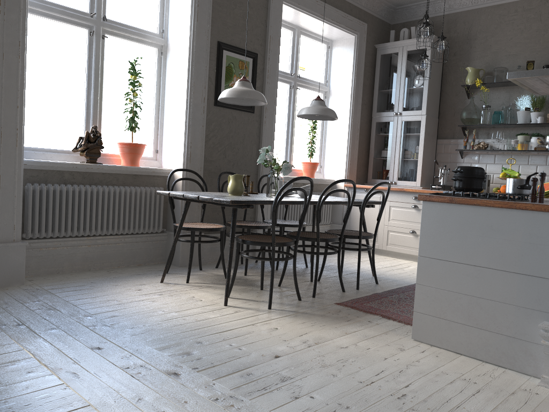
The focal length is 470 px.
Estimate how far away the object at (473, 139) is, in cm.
583.9
